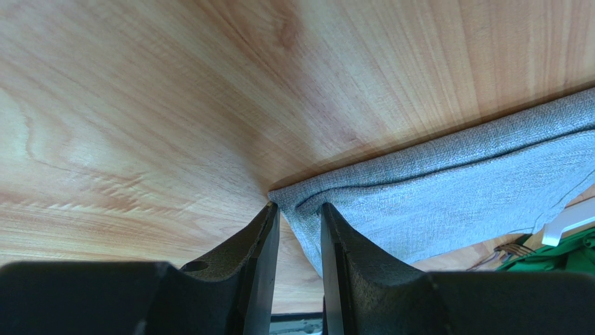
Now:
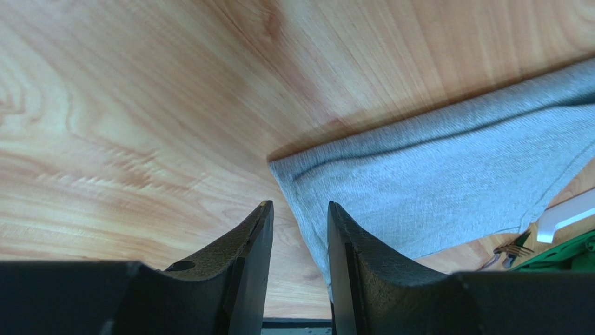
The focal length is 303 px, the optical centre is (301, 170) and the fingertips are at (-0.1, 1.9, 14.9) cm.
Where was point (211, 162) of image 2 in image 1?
[207, 183]
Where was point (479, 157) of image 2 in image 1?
[498, 173]
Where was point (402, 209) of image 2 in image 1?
[412, 222]
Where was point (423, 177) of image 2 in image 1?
[435, 196]
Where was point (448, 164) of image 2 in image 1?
[463, 182]
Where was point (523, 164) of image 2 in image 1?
[544, 178]
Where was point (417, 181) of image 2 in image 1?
[429, 199]
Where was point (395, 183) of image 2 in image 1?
[405, 206]
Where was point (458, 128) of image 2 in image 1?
[478, 155]
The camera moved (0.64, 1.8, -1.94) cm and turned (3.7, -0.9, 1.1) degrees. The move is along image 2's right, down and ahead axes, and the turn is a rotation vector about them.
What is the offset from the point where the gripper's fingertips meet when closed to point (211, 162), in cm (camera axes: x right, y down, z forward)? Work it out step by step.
Same point in image 1: (207, 183)
Lens distortion: small
Corrected for the turn = (207, 183) rotated by (-3.7, 0.9, -1.1) degrees = (212, 204)
Shift in y = 204 - 162 = 42 px
Pixels from centre = 204 - 170 = 34 px
Depth = (focal length * move down - pixels from centre * move ahead) / shift = (303 * 1.8 - 34 * (-1.94)) / 42 = (545.4 - (-65.96)) / 42 = 611.36 / 42 = 14.6 cm
Right of the camera = (x - centre x) * depth / focal length = (211 - 301) * 14.6 / 303 = -4.3 cm
Down from the camera = (y - centre y) * depth / focal length = (162 - 170) * 14.6 / 303 = -0.4 cm
From the fingertips = (right, down, depth) - fingertips = (-4.3, -0.4, 14.6) - (-0.1, 1.9, 14.9) = (-4.2, -2.3, -0.3) cm
Would the fingertips close on that exact spot? maybe
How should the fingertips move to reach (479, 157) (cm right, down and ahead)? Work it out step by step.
Same point in image 1: (498, 173)
Lens distortion: small
Corrected for the turn = (498, 173) rotated by (-3.7, 0.9, -1.1) degrees = (506, 189)
Shift in y = 189 - 157 = 32 px
Pixels from centre = 189 - 170 = 19 px
Depth = (focal length * move down - pixels from centre * move ahead) / shift = (303 * 1.8 - 19 * (-1.94)) / 32 = (545.4 - (-36.86)) / 32 = 582.26 / 32 = 18.2 cm
Right of the camera = (x - centre x) * depth / focal length = (479 - 301) * 18.2 / 303 = 10.7 cm
Down from the camera = (y - centre y) * depth / focal length = (157 - 170) * 18.2 / 303 = -0.8 cm
From the fingertips = (right, down, depth) - fingertips = (10.7, -0.8, 18.2) - (-0.1, 1.9, 14.9) = (10.8, -2.7, 3.3) cm
Would the fingertips close on that exact spot? no
